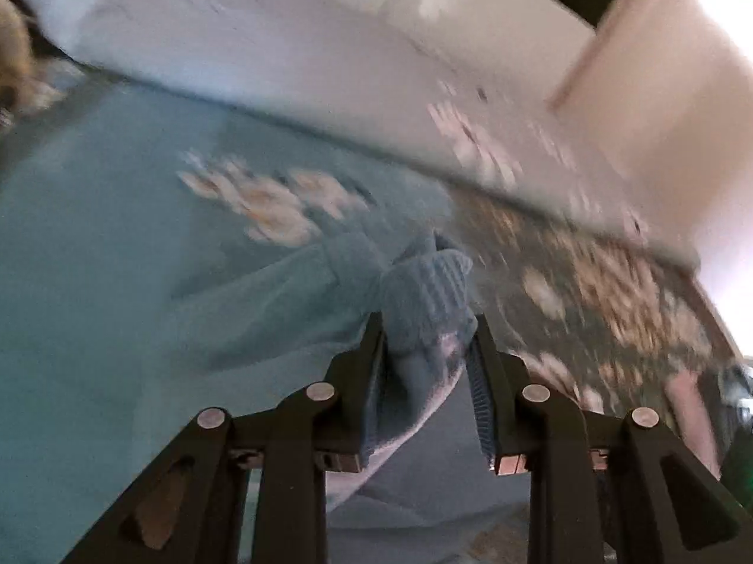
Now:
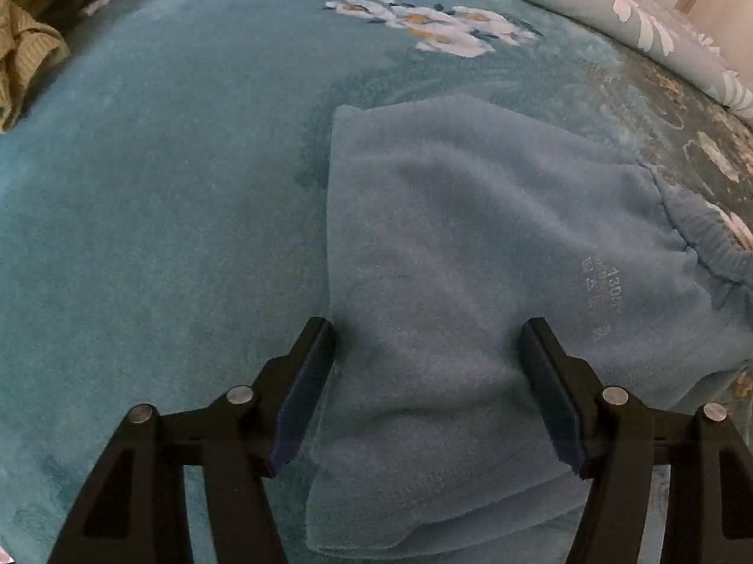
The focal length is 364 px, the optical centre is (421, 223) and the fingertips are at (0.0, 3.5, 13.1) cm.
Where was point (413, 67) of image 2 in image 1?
[241, 262]
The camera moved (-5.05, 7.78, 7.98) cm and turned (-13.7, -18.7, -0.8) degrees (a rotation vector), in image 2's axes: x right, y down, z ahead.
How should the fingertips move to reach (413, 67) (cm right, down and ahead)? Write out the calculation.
In image 1: (241, 262)
Lens distortion: too large to triangulate
Depth by eye ≈ 26.5 cm
Right of the camera ≈ -0.6 cm
Down from the camera ≈ -12.2 cm
Offset = (right, down, depth) - fingertips = (-0.6, -12.2, 26.5) - (0.0, 3.5, 13.1) = (-0.6, -15.7, 13.4) cm
Between the fingers? no
